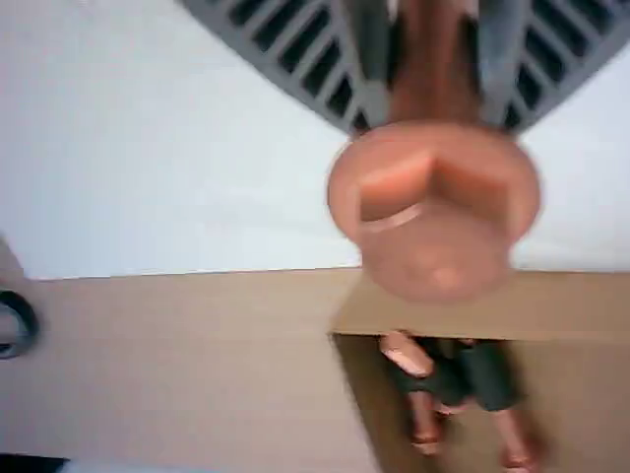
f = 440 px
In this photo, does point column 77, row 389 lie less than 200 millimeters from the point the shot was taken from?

no

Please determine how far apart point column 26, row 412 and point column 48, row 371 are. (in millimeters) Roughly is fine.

32 millimeters

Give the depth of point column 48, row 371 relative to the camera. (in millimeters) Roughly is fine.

283 millimeters

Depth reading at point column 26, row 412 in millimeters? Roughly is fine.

285 millimeters

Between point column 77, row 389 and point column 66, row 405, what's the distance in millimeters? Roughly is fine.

12 millimeters

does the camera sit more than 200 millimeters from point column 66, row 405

yes

